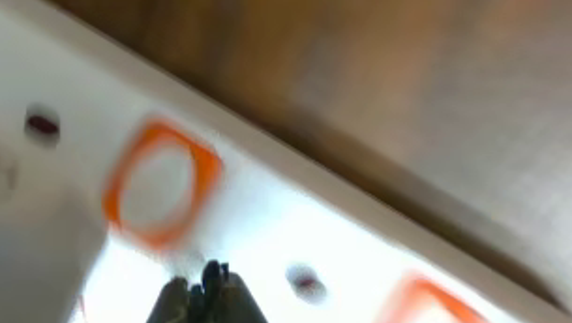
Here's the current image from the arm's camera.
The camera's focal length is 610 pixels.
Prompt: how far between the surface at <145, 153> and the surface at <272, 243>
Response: Roughly 2.8 cm.

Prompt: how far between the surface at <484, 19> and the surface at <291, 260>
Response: Roughly 5.8 cm.

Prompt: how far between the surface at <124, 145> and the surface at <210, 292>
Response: Roughly 3.2 cm.

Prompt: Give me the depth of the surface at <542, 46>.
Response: 12.1 cm, roughly.

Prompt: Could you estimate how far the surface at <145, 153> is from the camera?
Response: Around 10.8 cm.

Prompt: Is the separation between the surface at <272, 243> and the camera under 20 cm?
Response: Yes

